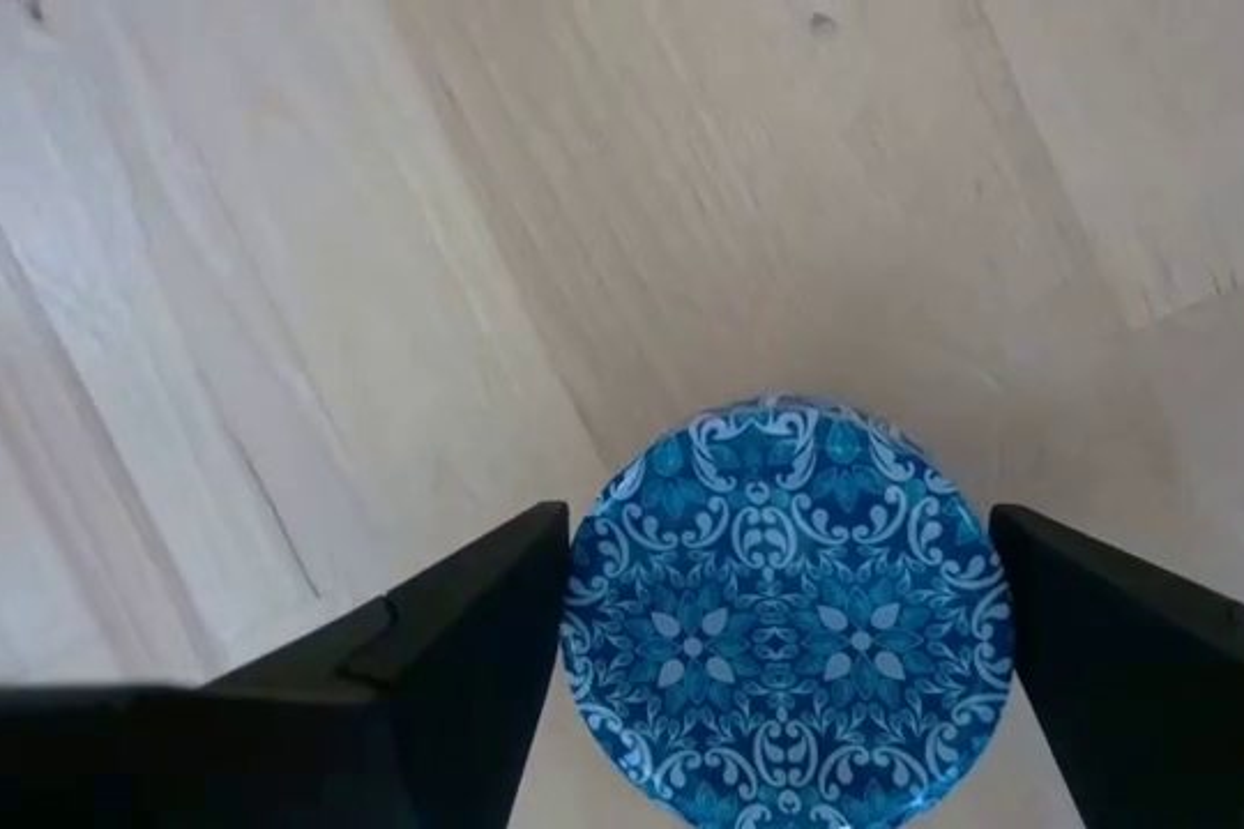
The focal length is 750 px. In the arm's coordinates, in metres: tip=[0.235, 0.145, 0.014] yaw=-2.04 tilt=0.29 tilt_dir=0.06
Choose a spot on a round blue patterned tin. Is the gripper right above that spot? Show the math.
Round blue patterned tin: pixel (779, 609)
Spot straight below the gripper: (790, 536)
Gap right in the image ≈ 0.000 m
Gap up in the image ≈ -0.006 m
Image right, in the arm's axes = (cos(yaw), sin(yaw)) = (cos(-2.04), sin(-2.04)) = (-0.452, -0.892)
Image up, in the arm's axes = (-sin(yaw), cos(yaw)) = (0.892, -0.452)
Move = gap right · image right + gap up · image up = 0.000 · (-0.452, -0.892) + (-0.006) · (0.892, -0.452) = (-0.005, 0.003) m
Goal = tip + move = (0.235, 0.145) + (-0.005, 0.003) = (0.230, 0.148) m
Length of the move = √((-0.005)² + 0.003²) = 0.006 m
Lined up (within 0.02 m)? 0.006 < 0.02, so yes
